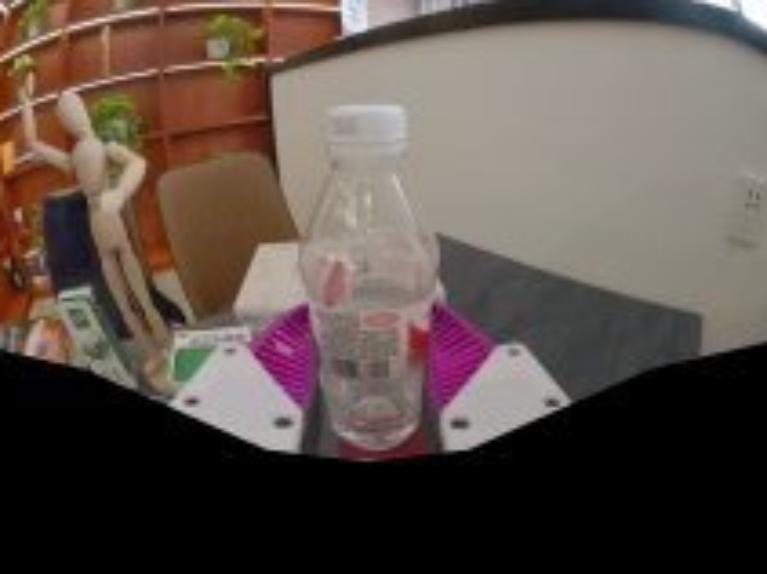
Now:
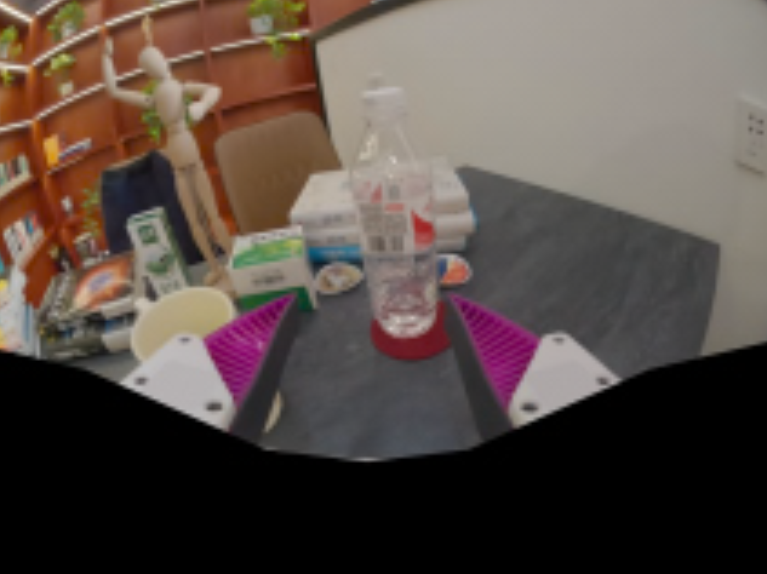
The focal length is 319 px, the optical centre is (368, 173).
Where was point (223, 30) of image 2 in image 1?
[180, 50]
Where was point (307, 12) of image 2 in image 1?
[265, 40]
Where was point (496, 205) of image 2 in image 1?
[468, 285]
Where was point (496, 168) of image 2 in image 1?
[464, 237]
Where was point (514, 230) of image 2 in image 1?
[491, 319]
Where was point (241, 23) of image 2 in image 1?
[198, 44]
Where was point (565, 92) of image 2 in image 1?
[553, 163]
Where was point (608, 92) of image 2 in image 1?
[604, 167]
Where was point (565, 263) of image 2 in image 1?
[549, 359]
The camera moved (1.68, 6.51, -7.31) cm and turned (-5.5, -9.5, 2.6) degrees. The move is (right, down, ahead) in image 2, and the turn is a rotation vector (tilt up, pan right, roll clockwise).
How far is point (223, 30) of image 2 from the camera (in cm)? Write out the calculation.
In image 1: (180, 50)
Lens distortion: too large to triangulate
Depth: about 198.3 cm
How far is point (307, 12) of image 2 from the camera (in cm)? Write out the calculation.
In image 1: (265, 40)
Lens distortion: too large to triangulate
Depth: about 212.6 cm
